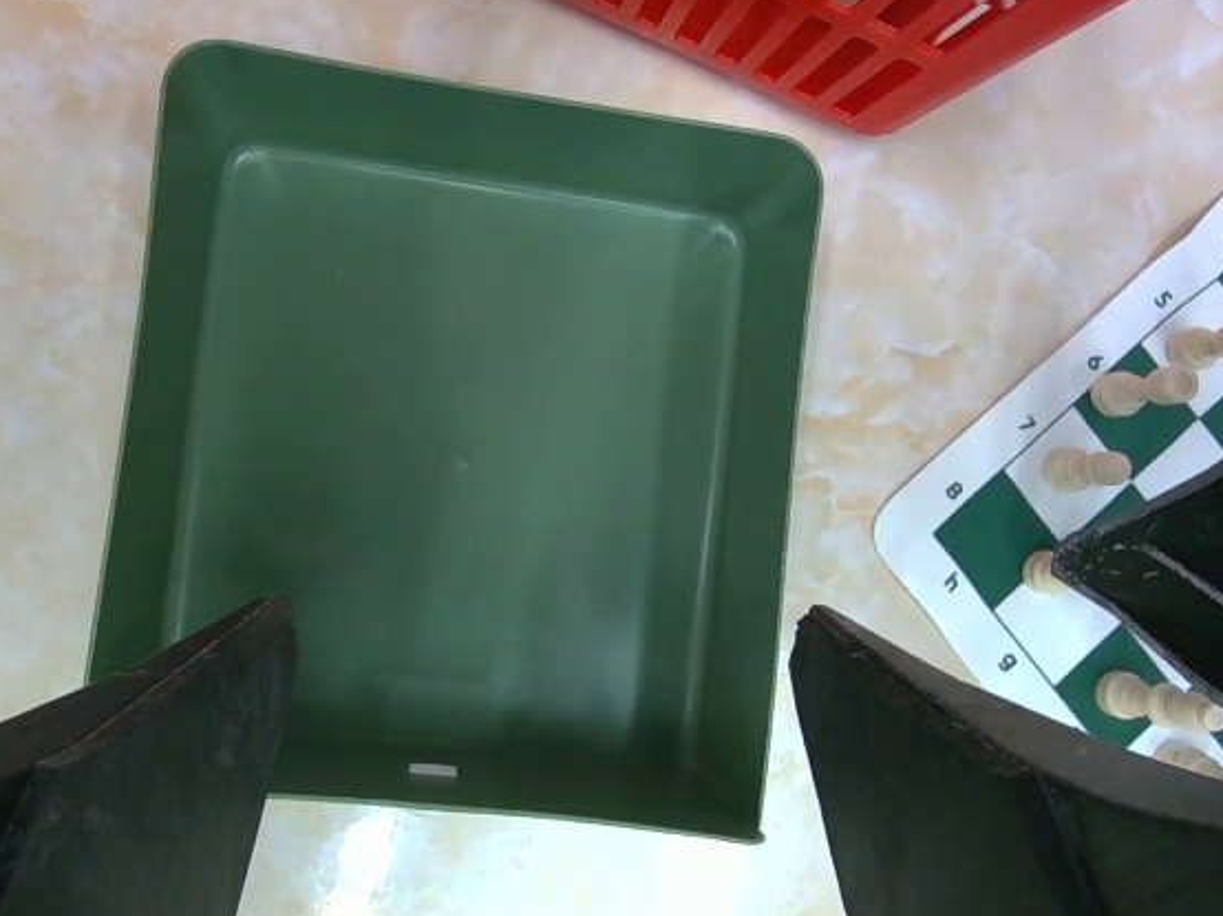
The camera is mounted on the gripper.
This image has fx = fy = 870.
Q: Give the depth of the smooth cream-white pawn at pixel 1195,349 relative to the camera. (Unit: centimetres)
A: 31.1 cm
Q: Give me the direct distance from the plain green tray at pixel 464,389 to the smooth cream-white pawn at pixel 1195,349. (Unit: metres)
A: 0.266 m
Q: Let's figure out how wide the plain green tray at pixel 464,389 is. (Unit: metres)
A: 0.182 m
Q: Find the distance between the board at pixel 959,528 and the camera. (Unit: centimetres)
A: 30.9 cm
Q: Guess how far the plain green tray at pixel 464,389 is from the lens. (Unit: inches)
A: 11.4 in
